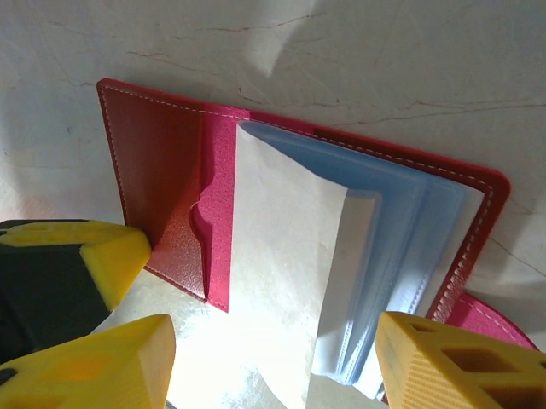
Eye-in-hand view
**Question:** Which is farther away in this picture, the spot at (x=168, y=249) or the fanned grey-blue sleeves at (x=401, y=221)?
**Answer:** The spot at (x=168, y=249)

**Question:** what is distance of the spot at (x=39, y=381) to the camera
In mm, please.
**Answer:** 61 mm

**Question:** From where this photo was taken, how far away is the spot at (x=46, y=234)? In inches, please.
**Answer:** 6.1 in

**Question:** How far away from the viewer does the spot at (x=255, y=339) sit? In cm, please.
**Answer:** 15.4 cm

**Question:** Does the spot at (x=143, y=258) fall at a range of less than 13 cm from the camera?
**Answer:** No

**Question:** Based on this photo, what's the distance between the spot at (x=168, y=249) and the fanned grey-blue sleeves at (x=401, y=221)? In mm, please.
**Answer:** 119 mm

